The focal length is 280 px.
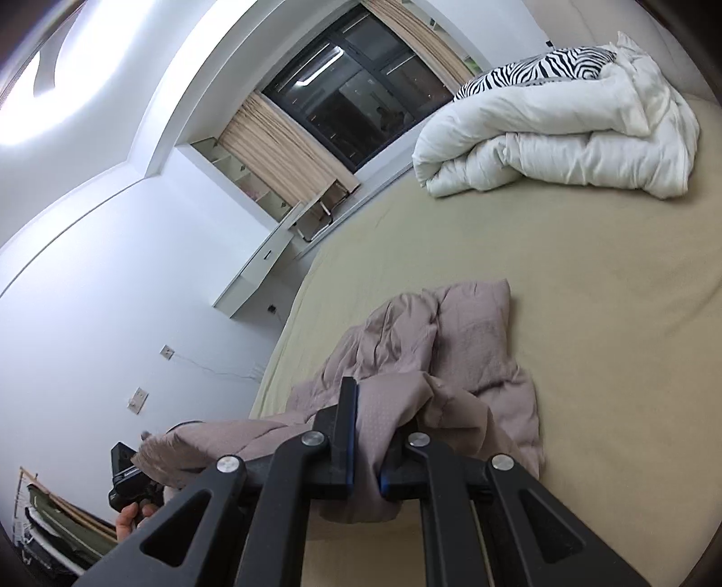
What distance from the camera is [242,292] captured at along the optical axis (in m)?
2.010

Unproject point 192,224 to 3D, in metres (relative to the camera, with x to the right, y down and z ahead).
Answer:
(-1.662, -0.854, 2.247)

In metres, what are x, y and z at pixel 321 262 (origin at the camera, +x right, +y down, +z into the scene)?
(-0.228, -0.273, 1.505)

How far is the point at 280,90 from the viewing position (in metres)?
2.390

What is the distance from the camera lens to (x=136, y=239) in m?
1.708

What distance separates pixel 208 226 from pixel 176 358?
4.571ft

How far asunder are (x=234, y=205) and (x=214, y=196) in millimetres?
250

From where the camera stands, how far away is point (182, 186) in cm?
217.8

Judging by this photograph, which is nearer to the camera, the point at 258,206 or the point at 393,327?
the point at 393,327

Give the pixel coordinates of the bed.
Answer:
(609, 316)

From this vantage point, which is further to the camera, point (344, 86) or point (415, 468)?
point (344, 86)

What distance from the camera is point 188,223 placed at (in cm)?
221.3

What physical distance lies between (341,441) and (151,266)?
2457 millimetres

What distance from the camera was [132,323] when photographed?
1.489 metres

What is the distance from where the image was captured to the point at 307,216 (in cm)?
288.0

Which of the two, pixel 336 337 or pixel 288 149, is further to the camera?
pixel 288 149

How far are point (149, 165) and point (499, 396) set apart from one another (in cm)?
310.4

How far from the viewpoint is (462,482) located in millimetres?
60
